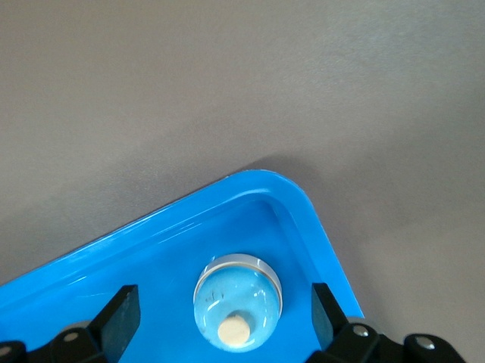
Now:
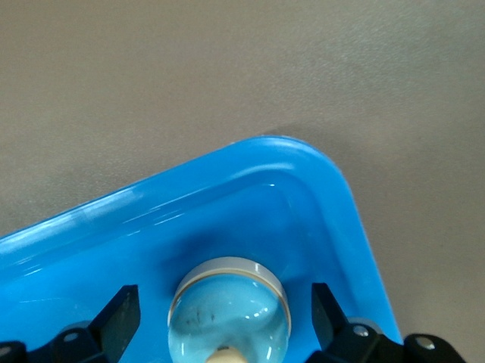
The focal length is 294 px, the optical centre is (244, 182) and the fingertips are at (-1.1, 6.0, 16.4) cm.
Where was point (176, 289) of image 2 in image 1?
[198, 278]
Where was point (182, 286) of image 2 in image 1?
[202, 275]
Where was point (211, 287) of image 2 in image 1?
[222, 275]
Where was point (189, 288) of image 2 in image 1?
[206, 277]
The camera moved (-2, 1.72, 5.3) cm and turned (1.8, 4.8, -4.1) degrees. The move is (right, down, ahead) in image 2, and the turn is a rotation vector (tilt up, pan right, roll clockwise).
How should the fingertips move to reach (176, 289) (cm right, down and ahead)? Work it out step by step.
Match in image 1: (198, 278)
Lens distortion: small, but the shift is too small to rely on once the turn is undone
Depth by eye: about 16.2 cm
Right of the camera = (x - centre x) * depth / focal length = (176 - 244) * 16.2 / 294 = -3.7 cm
Down from the camera = (y - centre y) * depth / focal length = (289 - 182) * 16.2 / 294 = 5.9 cm
From the fingertips = (right, down, depth) - fingertips = (-3.7, 5.9, 16.2) - (-1.1, 6.0, 16.4) = (-2.6, -0.1, -0.2) cm
Between the fingers? maybe
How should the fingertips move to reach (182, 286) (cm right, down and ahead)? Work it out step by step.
Match in image 1: (202, 275)
Lens distortion: small
With the camera's turn undone = (202, 275) rotated by (-1.8, -4.8, 4.1) degrees = (169, 283)
Disparity in x = 169 - 182 = -13 px
Pixels from centre = 169 - 244 = -75 px
Depth = (focal length * move right - pixels from centre * move ahead) / disparity = (294 * (-2) - (-75) * 5.3) / (-13) = (-588 - (-397.5)) / (-13) = -190.5 / (-13) = 14.7 cm
Right of the camera = (x - centre x) * depth / focal length = (182 - 244) * 14.7 / 294 = -3.1 cm
Down from the camera = (y - centre y) * depth / focal length = (286 - 182) * 14.7 / 294 = 5.2 cm
From the fingertips = (right, down, depth) - fingertips = (-3.1, 5.2, 14.7) - (-1.1, 6.0, 16.4) = (-2.0, -0.8, -1.7) cm
Between the fingers? maybe
